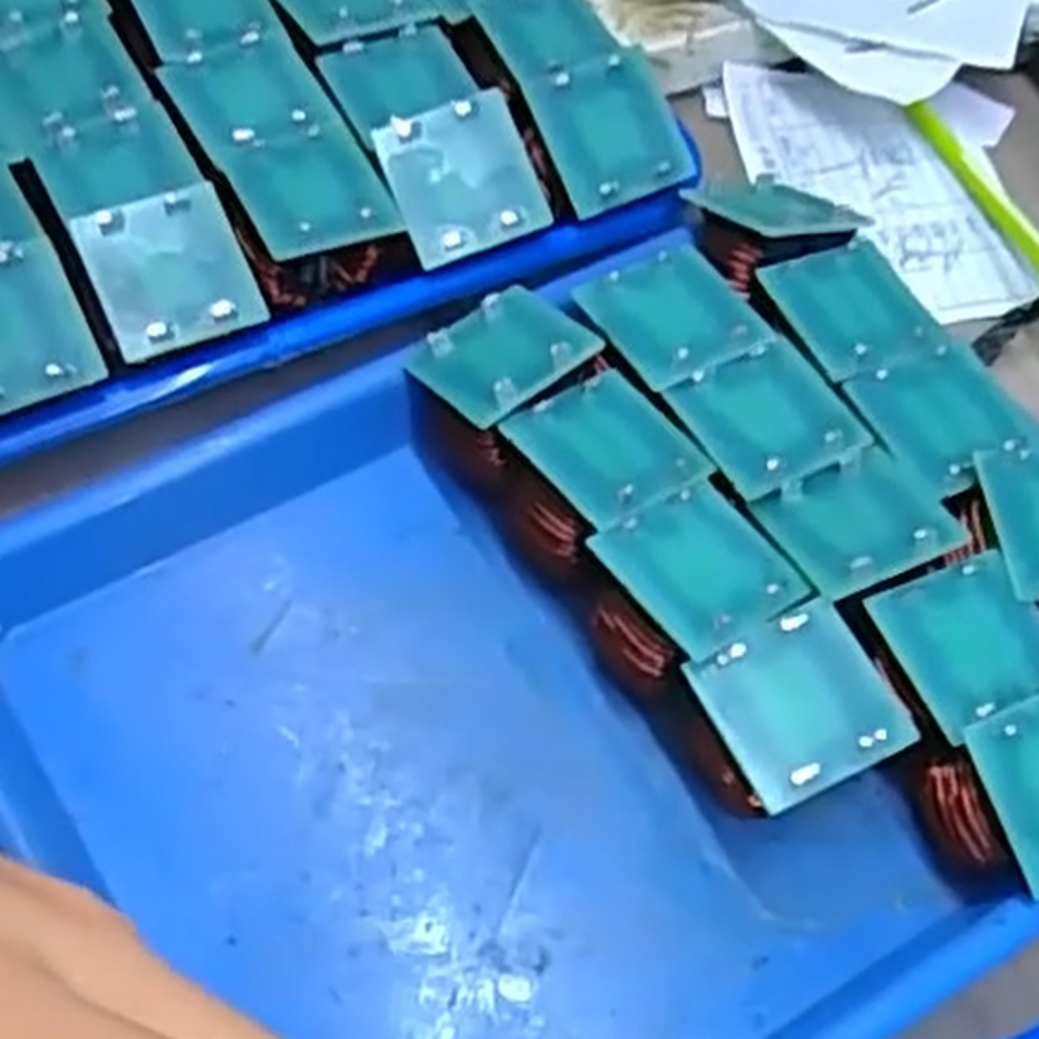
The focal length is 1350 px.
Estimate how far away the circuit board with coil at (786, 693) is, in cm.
37.0
